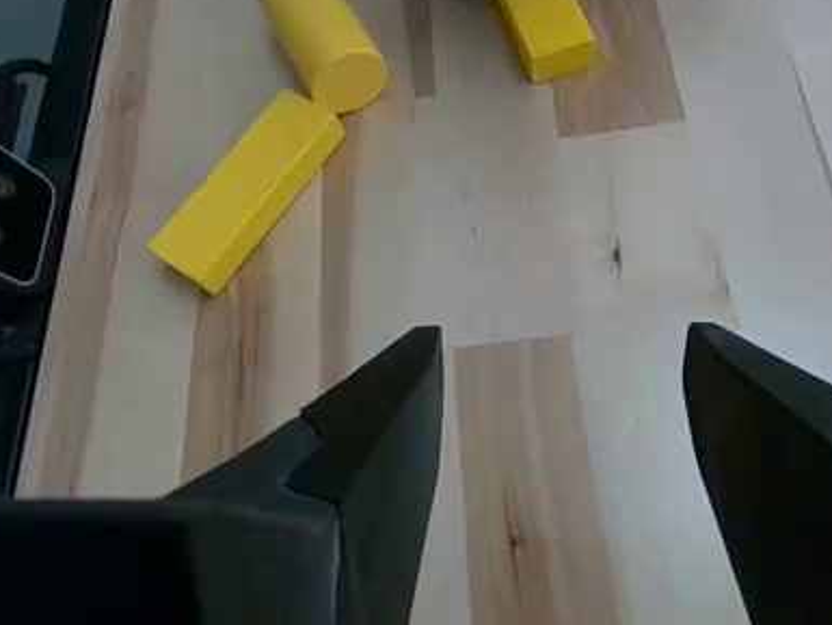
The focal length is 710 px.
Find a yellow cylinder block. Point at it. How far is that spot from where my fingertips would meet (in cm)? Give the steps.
Where the fingertips would meet: at (563, 360), depth ≈ 10.9 cm
Yellow cylinder block: at (327, 44), depth ≈ 24.7 cm
Ahead = object depth - fingertip depth = 24.7 - 10.9 = 13.8 cm
Right of the fingertips ≈ -7.0 cm
Down from the fingertips ≈ -8.8 cm
Straight-line distance = √(ahead² + right² + down²) = √(13.8² + (-7.0)² + (-8.8)²) = 17.8 cm
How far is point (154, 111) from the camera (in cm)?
27.7
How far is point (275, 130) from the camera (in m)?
0.25
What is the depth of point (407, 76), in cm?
27.3
